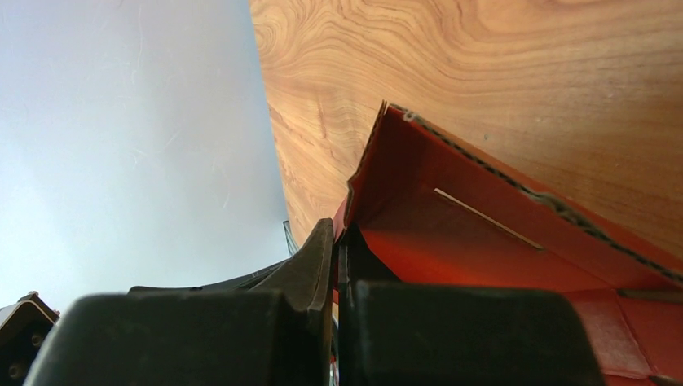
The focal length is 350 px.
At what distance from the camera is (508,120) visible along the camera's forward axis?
0.119 metres

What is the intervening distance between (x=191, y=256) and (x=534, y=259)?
714mm

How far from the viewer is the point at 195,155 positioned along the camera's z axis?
0.651 m

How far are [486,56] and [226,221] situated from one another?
0.670m

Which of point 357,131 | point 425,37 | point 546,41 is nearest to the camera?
point 546,41

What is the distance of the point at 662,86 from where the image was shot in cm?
7.7

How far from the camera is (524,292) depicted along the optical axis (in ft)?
0.113

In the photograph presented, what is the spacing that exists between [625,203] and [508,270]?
4.5 cm

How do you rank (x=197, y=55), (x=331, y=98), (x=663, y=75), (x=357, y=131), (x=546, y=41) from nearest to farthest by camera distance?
1. (x=663, y=75)
2. (x=546, y=41)
3. (x=357, y=131)
4. (x=331, y=98)
5. (x=197, y=55)

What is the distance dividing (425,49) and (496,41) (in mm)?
42

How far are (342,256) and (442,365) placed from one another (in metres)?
0.074

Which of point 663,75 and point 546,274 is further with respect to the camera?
point 546,274

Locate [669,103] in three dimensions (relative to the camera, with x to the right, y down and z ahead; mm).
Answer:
(72, -20, 77)

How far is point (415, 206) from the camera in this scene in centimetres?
13.3

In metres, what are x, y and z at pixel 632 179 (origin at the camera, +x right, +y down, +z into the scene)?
(0.073, -0.003, 0.087)

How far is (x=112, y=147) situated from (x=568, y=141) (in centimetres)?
68.6

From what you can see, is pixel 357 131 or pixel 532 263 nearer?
pixel 532 263

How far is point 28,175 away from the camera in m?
0.573

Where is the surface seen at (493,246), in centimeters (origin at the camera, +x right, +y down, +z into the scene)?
(5.5, 1.9, 12.6)

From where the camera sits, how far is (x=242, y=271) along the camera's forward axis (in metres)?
0.768

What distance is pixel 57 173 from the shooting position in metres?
0.586

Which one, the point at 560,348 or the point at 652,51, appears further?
the point at 652,51

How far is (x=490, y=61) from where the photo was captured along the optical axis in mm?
121
